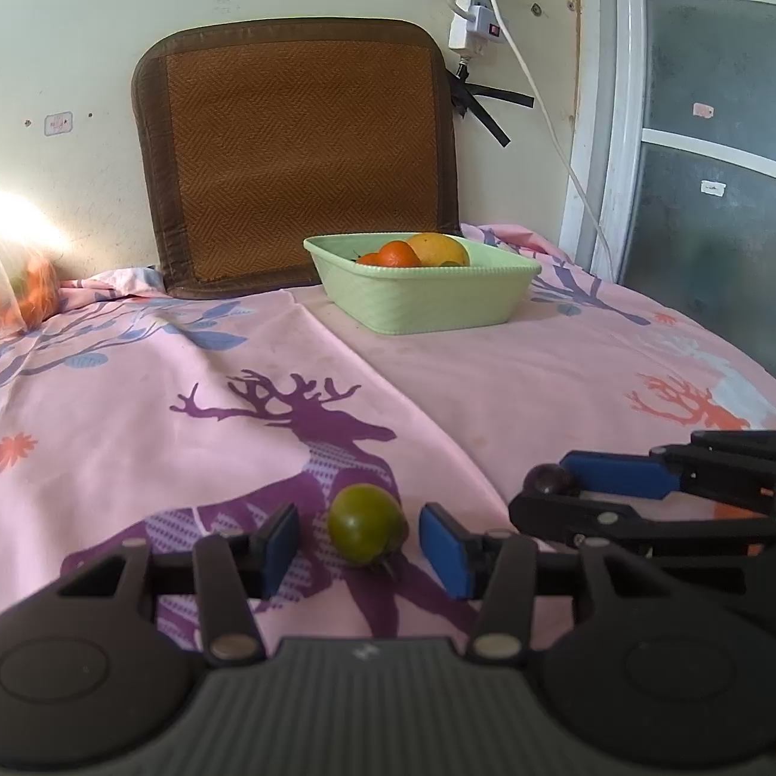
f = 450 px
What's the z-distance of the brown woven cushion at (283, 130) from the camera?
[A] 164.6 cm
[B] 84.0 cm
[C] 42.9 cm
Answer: [C] 42.9 cm
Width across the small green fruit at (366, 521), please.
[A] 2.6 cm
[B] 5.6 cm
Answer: [A] 2.6 cm
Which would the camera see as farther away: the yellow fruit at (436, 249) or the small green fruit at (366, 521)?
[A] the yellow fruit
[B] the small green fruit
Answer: [A] the yellow fruit
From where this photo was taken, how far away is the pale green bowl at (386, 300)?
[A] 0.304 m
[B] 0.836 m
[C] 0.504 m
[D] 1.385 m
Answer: [A] 0.304 m
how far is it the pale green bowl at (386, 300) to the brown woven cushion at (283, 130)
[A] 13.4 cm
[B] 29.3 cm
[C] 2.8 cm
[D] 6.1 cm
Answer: [B] 29.3 cm
